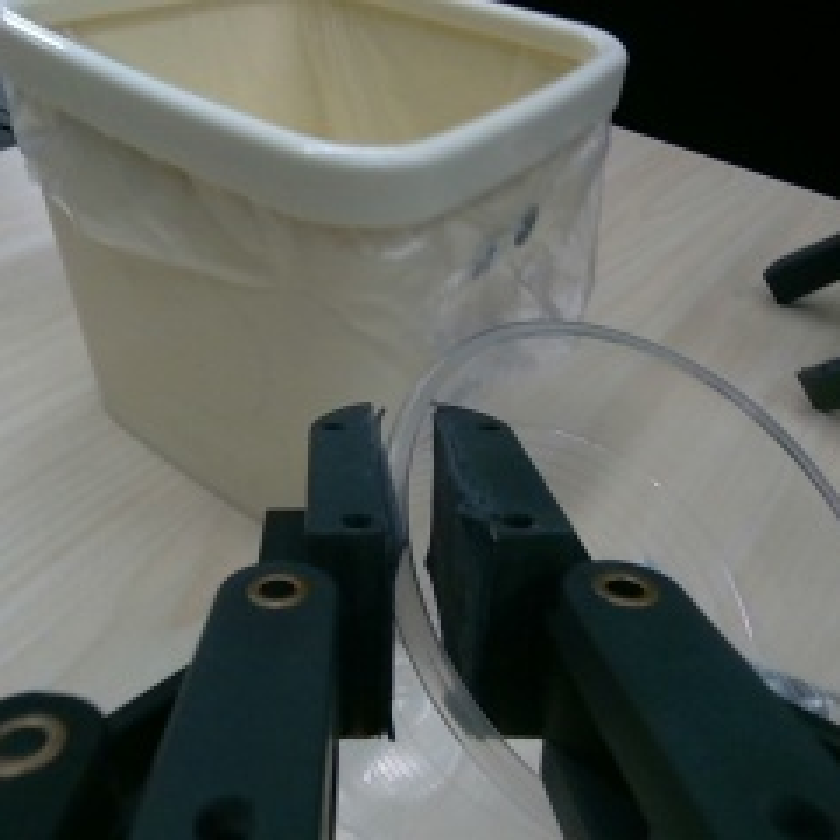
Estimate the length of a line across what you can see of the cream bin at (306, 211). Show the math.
True span ≈ 18.0 cm
Edges: (64, 259), (593, 259)
Apparent span = 593 - 64 = 529 px
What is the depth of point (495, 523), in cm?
7.9
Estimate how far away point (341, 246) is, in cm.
17.9
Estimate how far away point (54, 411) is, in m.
0.316
